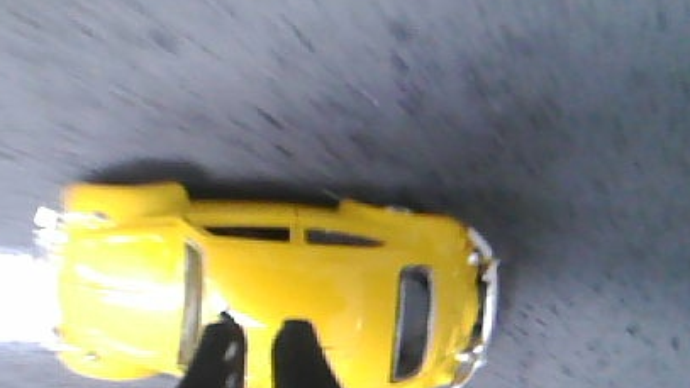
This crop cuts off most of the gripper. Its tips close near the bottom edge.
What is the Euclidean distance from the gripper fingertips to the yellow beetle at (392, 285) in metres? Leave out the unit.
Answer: 0.08
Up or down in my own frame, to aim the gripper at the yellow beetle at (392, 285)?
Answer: down
